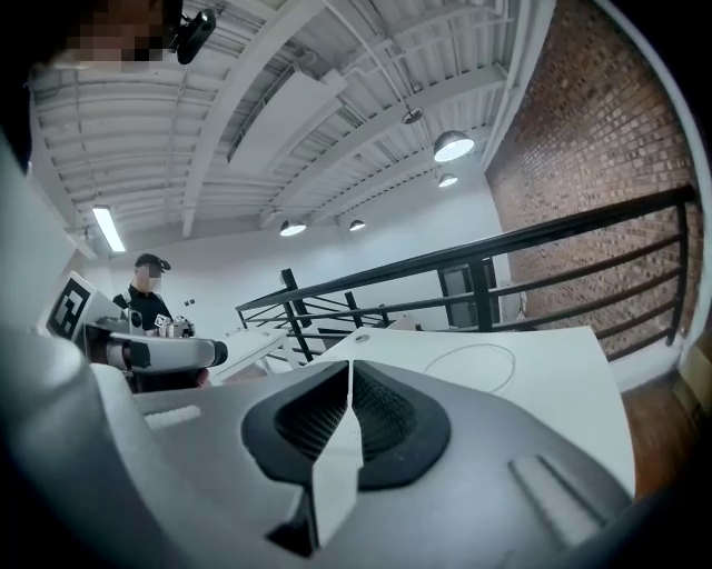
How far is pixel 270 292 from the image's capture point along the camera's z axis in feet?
13.580

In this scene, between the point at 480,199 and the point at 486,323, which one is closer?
the point at 486,323

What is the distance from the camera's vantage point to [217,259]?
10.290 feet

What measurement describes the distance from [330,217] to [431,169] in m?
4.064

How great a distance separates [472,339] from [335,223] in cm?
684.0

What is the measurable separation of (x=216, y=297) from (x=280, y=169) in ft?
9.604

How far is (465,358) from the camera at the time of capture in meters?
0.345

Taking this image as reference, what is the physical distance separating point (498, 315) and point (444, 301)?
5.608 meters

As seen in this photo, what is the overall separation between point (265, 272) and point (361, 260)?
12.654 feet

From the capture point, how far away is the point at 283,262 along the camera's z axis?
4.549 metres

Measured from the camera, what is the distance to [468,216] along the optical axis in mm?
4444

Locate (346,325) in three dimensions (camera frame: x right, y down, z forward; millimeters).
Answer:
(-239, 1451, 5287)

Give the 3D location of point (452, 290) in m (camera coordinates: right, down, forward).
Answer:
(3.407, 0.363, 5.316)

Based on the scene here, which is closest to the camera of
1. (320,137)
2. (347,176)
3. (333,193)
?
(320,137)

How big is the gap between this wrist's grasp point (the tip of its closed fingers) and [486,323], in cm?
79.5

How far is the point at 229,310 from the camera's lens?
3.219 metres

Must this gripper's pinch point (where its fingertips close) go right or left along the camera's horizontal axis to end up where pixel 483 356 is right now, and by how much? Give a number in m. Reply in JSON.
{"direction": "right", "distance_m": 0.317}

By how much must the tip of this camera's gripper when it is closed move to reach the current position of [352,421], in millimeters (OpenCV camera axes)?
(3, 231, 170)

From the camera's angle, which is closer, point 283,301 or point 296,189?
point 283,301

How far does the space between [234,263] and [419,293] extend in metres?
5.839

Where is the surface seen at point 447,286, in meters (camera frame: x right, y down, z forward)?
(3.260, 0.209, 5.374)

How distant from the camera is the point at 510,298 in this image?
3.594m

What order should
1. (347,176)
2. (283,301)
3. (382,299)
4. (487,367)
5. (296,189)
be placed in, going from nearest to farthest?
(487,367)
(283,301)
(296,189)
(347,176)
(382,299)

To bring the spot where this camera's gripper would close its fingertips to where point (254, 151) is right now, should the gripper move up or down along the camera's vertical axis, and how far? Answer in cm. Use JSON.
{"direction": "up", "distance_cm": 155.2}

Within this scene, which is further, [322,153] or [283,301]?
[322,153]

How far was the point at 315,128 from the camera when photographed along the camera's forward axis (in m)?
1.507

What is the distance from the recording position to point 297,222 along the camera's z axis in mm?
3127
